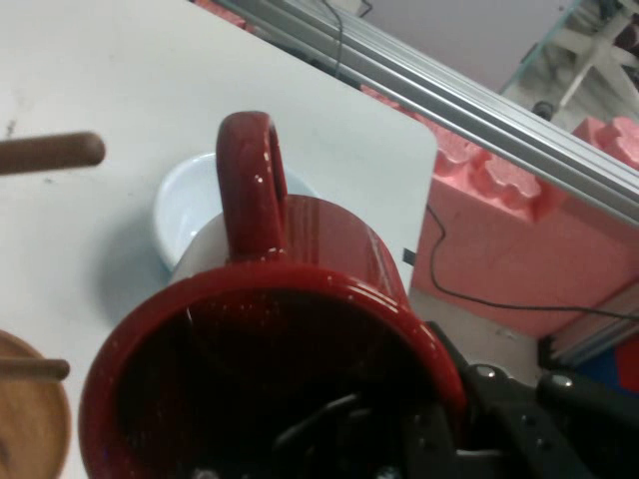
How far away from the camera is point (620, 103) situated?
2334 mm

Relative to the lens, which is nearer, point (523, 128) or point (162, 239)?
point (162, 239)

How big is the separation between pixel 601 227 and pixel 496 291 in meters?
0.27

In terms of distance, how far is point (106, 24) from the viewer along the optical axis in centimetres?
62.1

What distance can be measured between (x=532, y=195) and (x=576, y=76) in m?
1.23

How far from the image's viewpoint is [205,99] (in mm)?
615

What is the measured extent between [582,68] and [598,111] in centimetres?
18.0

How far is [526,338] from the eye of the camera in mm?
1389

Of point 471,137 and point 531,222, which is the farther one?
point 531,222

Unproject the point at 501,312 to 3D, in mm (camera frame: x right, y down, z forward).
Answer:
(402, 165, 1345)

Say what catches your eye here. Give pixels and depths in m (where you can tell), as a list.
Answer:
- red mug (301, 328)
- tree (50, 152)
- bowl (185, 215): 0.482 m

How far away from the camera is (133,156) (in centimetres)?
54.1

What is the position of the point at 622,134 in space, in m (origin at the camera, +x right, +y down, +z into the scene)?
(0.543, -0.188, 1.096)

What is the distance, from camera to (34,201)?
48.1 cm

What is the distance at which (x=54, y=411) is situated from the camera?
15.08 inches

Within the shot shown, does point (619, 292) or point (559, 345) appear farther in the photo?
point (559, 345)

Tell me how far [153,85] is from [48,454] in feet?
1.19

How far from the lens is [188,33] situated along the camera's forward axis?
2.167 feet
